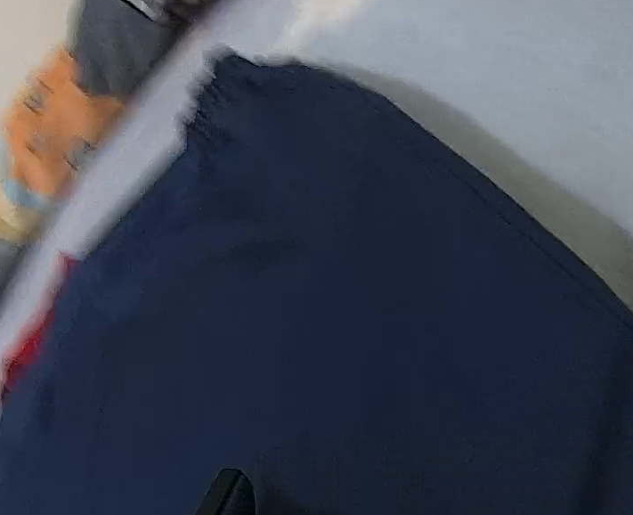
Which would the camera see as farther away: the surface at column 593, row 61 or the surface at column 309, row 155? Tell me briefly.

I'd go with the surface at column 309, row 155.

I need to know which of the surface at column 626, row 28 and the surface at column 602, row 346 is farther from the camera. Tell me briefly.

The surface at column 626, row 28, I'd say.

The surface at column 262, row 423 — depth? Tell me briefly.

14.9 cm, roughly.

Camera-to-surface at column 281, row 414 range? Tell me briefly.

14.5 cm or so.

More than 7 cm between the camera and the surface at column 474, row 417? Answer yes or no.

Yes.

